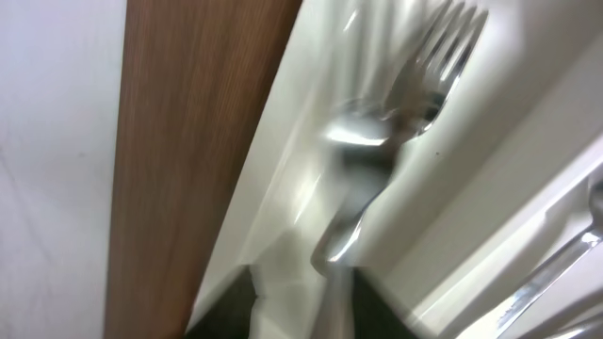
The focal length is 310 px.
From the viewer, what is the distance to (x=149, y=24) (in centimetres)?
24.8

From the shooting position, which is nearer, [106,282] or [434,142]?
[434,142]

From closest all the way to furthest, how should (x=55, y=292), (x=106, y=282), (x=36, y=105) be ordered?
(x=36, y=105) → (x=55, y=292) → (x=106, y=282)

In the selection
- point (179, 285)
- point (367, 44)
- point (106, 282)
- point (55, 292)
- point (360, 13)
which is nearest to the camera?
point (360, 13)

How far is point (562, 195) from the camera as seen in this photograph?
0.145m

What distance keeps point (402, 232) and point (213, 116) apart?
0.164m

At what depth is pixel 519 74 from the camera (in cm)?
13.6

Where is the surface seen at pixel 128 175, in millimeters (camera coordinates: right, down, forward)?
(-187, 8, 334)

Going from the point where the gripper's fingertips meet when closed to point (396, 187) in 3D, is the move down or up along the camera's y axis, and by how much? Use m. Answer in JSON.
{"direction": "up", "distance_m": 0.023}

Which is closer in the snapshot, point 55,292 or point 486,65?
point 486,65

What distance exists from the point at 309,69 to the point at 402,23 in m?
0.057

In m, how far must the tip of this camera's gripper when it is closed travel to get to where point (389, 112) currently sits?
0.105

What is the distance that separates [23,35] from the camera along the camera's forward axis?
8.50 inches

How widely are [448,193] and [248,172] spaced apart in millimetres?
112

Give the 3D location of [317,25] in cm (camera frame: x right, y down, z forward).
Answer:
(0.8, -6.1, 12.9)

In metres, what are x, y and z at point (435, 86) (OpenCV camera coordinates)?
(0.066, -0.040, 0.146)

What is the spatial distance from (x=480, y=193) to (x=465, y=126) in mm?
36

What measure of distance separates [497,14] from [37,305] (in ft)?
1.776

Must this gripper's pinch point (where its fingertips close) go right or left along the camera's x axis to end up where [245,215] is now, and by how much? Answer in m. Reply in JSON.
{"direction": "left", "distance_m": 0.032}

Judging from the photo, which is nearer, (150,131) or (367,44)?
(367,44)

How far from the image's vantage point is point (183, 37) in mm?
234

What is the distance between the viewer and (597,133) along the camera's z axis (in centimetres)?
13.1

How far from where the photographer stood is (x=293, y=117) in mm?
150

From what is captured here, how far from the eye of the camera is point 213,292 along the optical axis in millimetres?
234

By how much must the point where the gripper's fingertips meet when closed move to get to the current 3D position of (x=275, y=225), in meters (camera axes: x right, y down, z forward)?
(-0.017, 0.007, 0.128)

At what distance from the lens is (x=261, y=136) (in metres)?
0.161

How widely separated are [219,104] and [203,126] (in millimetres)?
27
